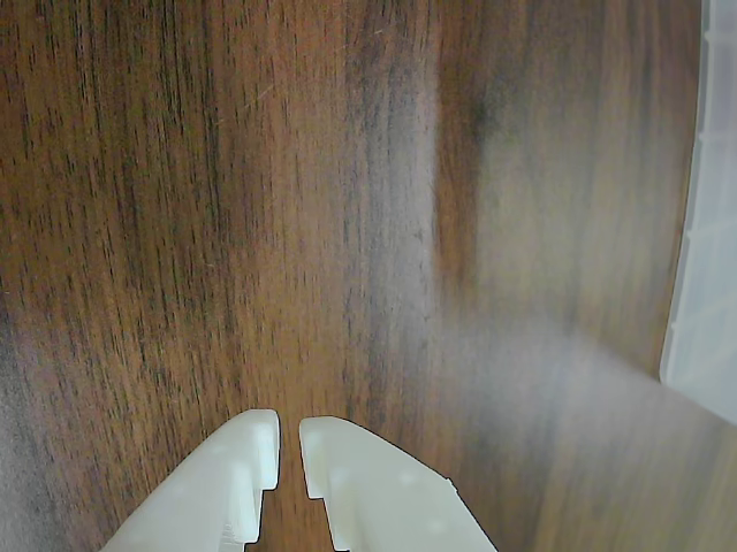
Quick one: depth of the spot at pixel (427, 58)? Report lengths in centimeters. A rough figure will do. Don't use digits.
eleven centimetres
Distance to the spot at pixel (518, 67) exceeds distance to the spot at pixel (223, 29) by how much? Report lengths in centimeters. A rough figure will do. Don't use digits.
four centimetres
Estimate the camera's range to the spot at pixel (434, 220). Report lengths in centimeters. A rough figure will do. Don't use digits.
thirteen centimetres
